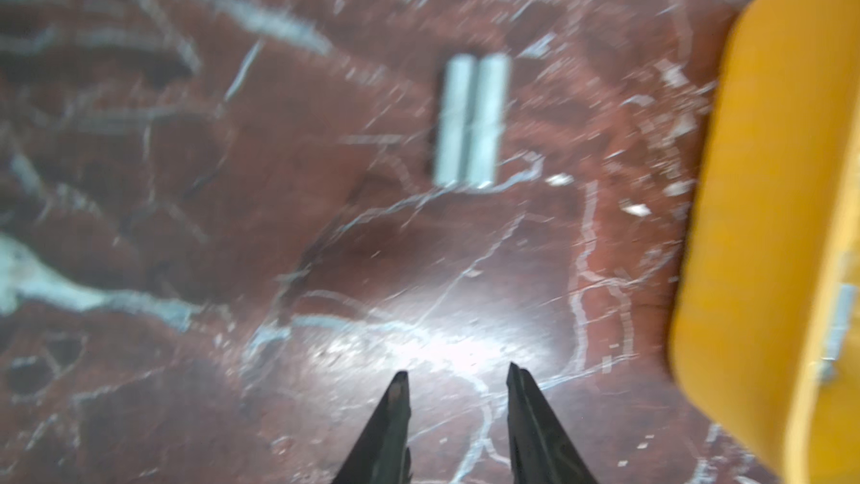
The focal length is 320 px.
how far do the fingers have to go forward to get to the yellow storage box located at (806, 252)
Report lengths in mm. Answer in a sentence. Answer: For the fingertips to be even with the yellow storage box located at (806, 252), the arm must advance 38 mm.
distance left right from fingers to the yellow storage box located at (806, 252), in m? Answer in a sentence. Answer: The TCP must translate sideways to align with the yellow storage box located at (806, 252), by 0.130 m right.
